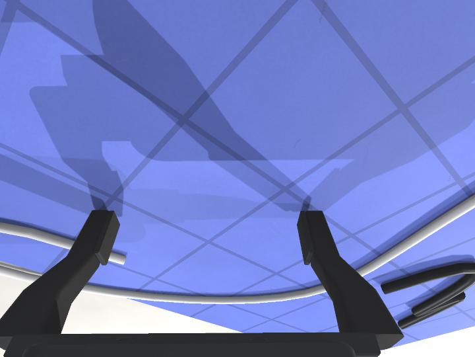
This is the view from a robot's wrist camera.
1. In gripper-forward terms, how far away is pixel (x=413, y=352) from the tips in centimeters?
~0.5 centimeters
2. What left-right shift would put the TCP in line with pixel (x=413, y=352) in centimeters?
18.8 centimeters right
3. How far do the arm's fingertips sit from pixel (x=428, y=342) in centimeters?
~27.3 centimeters
